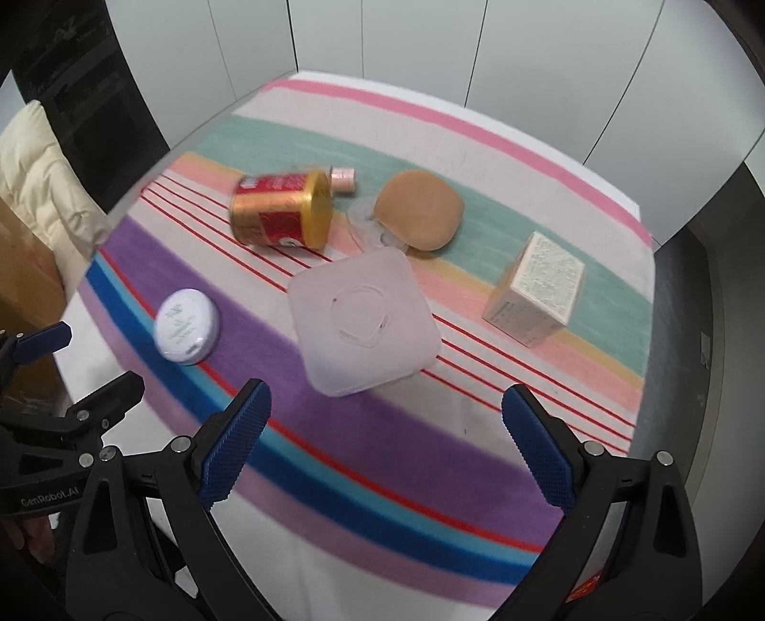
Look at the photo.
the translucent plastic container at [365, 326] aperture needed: 0.089 meters
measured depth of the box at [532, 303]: 0.148 meters
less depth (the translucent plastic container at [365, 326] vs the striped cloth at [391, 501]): The striped cloth
